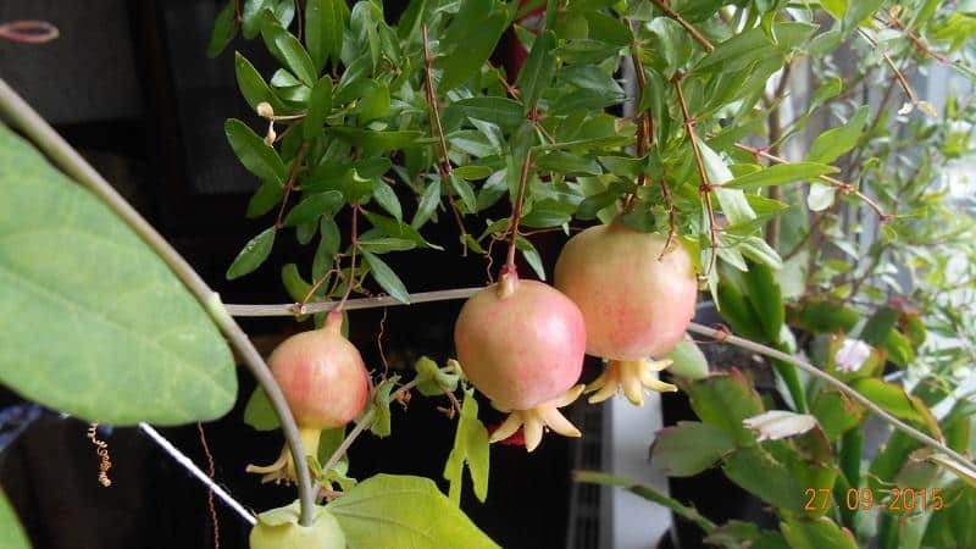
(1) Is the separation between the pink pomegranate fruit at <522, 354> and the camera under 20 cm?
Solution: No.
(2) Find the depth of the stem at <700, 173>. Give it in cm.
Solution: 33.5
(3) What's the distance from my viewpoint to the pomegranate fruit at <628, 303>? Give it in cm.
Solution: 34.8
